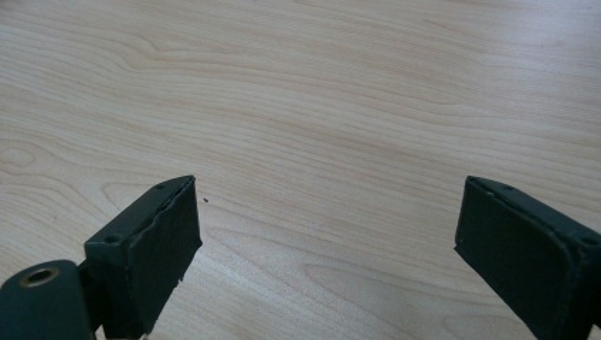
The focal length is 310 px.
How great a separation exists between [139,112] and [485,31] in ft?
0.842

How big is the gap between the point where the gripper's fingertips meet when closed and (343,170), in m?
0.053

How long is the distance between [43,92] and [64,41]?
0.066m

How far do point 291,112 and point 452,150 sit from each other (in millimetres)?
95

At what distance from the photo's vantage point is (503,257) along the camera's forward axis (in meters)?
0.078

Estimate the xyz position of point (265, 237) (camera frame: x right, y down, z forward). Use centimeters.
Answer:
(-1.5, 3.1, 14.3)

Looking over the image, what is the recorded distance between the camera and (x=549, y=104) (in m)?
0.185

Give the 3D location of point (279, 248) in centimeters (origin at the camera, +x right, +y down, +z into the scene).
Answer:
(-0.9, 3.5, 13.9)

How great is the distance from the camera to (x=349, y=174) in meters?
0.161

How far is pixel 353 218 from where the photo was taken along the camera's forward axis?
14.6cm

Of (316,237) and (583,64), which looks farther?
(583,64)

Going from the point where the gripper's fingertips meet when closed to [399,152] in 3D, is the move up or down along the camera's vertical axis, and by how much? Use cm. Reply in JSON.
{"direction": "up", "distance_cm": 1.8}

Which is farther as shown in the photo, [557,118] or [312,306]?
[557,118]

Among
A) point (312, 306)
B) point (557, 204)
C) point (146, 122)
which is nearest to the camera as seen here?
point (312, 306)

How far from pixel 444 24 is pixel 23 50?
0.338 meters

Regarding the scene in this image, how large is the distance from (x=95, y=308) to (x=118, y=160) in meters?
0.135

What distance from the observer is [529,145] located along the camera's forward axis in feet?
0.546

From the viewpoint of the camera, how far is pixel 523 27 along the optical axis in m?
0.234

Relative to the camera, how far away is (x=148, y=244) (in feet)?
0.216

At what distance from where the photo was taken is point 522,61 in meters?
0.210

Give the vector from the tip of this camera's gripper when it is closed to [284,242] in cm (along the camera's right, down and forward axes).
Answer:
(-1.6, 2.5, 2.8)

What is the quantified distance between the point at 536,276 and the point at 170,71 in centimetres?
23.2

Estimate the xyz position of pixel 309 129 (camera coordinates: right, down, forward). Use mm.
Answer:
(6, -24, 181)

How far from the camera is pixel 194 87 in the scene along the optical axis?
0.209m

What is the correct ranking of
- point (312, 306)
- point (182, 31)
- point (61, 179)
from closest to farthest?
point (312, 306)
point (61, 179)
point (182, 31)

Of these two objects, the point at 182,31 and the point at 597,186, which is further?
the point at 182,31

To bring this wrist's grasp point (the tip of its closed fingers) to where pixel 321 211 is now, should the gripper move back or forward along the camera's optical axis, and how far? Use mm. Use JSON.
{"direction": "forward", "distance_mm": 37}
